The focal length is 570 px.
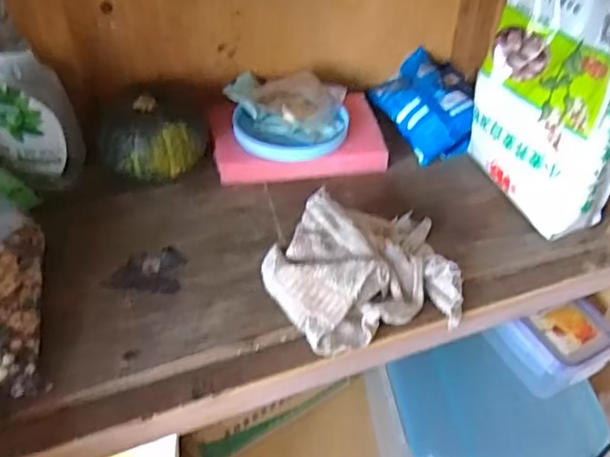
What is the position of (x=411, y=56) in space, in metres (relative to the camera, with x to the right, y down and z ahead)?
(0.136, -0.219, 0.711)

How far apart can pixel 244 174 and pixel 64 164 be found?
16.7 cm

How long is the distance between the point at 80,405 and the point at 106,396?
17mm

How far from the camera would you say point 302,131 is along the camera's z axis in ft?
2.014

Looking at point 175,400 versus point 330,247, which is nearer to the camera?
point 175,400

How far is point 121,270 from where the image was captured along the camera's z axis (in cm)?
51.3

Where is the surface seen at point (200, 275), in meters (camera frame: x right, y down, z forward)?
(-0.089, 0.041, 0.508)

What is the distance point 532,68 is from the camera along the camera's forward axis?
0.530 m

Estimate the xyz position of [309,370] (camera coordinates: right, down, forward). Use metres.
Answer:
(0.005, 0.108, 0.434)

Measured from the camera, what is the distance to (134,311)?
47.6cm

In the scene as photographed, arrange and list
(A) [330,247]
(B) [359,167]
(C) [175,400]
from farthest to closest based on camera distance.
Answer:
1. (B) [359,167]
2. (A) [330,247]
3. (C) [175,400]

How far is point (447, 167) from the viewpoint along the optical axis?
625mm

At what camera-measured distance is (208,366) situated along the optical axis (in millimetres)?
430

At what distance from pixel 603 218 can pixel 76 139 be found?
0.519 metres

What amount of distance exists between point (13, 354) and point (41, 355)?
2.1 cm

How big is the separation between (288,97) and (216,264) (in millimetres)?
212

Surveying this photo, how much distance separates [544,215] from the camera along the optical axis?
0.524m

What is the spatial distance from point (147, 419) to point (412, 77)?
1.601 feet

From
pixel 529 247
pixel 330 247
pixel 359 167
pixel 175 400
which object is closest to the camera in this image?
pixel 175 400

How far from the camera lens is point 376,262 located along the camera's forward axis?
451 mm

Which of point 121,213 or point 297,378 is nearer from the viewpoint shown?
point 297,378

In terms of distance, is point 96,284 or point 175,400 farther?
point 96,284

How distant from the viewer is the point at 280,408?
2.235 feet
